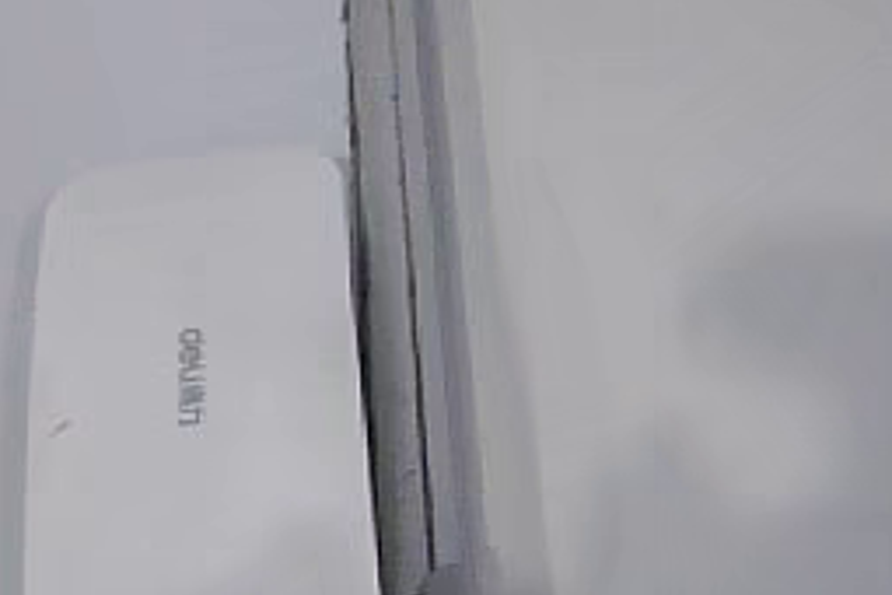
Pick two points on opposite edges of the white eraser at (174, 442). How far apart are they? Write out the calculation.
True size ≈ 6.3 cm
Edge pixels: (29, 442), (365, 442)
Size in the image = 365 - 29 = 336 px
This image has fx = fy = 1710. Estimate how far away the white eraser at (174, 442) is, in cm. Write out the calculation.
Distance = focal length * true size / size in the image = 1710 * 6.3 / 336 = 32.1 cm
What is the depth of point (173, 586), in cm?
30.2
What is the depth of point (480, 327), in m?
0.383
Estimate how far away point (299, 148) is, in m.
0.373
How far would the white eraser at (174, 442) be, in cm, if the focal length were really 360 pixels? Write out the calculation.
Distance = focal length * true size / size in the image = 360 * 6.3 / 336 = 6.8 cm
